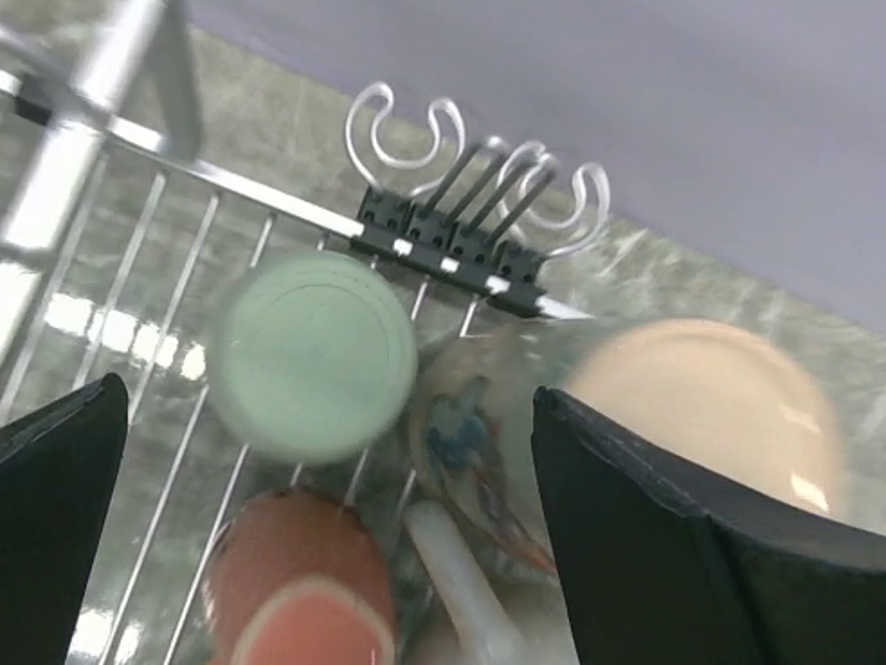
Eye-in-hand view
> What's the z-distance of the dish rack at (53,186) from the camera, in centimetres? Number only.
12.8
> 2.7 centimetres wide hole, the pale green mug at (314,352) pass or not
No
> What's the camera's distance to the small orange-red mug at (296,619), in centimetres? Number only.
19.7
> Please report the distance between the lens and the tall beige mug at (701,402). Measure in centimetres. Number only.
16.3
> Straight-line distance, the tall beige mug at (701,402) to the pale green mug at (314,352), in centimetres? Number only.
9.4
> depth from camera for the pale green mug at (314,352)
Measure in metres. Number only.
0.184
